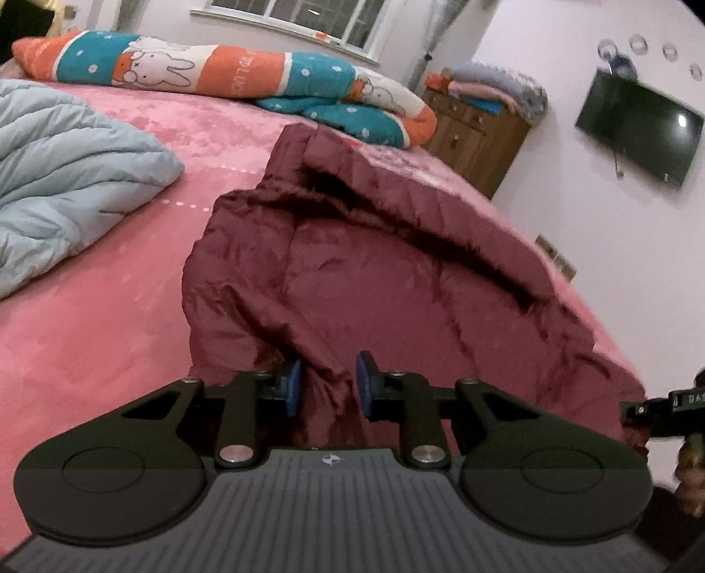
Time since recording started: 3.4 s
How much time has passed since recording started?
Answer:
3.4 s
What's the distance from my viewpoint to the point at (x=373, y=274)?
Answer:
0.273 m
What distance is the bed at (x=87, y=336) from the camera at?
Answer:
0.153 m
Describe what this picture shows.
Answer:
A gripper's-eye view of a bedroom shows a dark maroon padded garment laid on a pink-covered bed, with a patterned bedding roll, a wooden cabinet and a wall-mounted screen behind it.
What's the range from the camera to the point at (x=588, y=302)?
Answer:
1.135 m
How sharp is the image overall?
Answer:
It is somewhat soft and grainy, though the main objects are still clear.
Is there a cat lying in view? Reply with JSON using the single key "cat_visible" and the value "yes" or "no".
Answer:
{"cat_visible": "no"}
